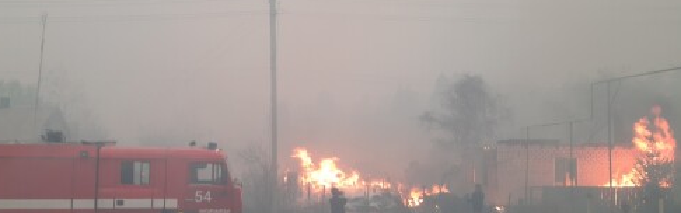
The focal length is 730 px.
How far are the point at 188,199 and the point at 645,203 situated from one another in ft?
77.9

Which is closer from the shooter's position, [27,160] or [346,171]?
[27,160]

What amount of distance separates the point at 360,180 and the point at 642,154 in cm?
3088

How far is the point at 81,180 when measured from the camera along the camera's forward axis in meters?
14.8

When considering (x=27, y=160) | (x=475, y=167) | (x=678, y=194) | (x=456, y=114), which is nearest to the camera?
(x=27, y=160)

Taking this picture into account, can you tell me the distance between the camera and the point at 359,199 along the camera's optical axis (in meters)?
42.1

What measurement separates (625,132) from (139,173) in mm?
50624

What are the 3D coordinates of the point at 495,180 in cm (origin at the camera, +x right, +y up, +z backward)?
(936, -447, -4490)

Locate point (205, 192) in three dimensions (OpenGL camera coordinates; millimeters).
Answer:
(-2918, -1858, -15511)

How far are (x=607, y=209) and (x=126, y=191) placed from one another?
2690 centimetres

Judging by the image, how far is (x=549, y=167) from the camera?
45337 mm

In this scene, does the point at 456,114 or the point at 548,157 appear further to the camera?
the point at 456,114

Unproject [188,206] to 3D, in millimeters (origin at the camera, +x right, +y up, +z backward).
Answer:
(-3244, -2137, -15311)

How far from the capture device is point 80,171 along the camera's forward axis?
14793mm

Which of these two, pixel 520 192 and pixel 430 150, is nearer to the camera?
pixel 520 192

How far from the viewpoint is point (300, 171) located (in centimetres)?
4999

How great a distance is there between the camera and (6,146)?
14555 mm

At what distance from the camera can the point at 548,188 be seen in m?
38.3

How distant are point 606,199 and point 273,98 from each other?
56.0 ft

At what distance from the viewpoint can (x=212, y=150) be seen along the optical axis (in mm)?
16137

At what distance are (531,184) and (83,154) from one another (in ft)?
113

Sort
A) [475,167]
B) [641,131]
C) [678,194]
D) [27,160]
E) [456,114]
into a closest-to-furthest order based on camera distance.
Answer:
1. [27,160]
2. [678,194]
3. [641,131]
4. [475,167]
5. [456,114]

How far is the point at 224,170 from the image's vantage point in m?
15.9
